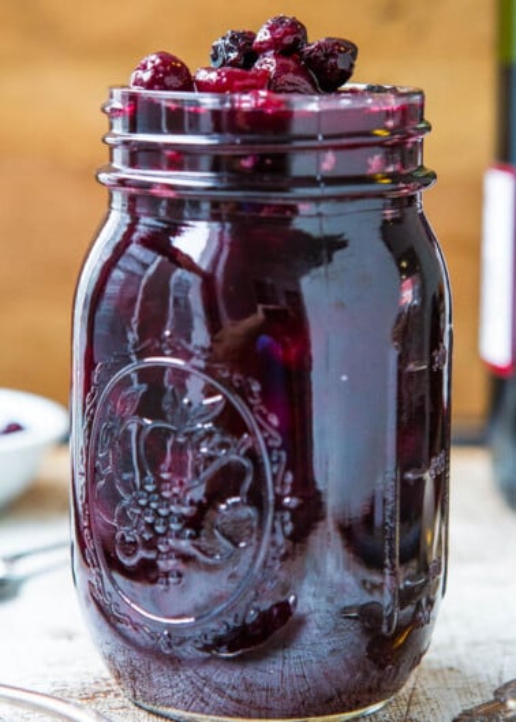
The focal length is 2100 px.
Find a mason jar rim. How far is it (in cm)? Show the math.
Pixel: (290, 100)
Edge pixels: (109, 94), (423, 97)
Apparent size = sqrt((423 - 109)^2 + (97 - 94)^2) = 314 px
True size: about 6.8 cm
Depth = focal length * true size / apparent size = 2100 * 6.8 / 314 = 45.5 cm
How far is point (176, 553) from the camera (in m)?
0.47
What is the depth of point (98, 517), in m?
0.49
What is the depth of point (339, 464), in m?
0.47
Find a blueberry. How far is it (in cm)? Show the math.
Pixel: (161, 73)
Edge pixels: (133, 71), (190, 75)
Apparent size = sqrt((190 - 133)^2 + (75 - 71)^2) = 57 px
True size: about 1.3 cm
Depth = focal length * true size / apparent size = 2100 * 1.3 / 57 = 47.9 cm
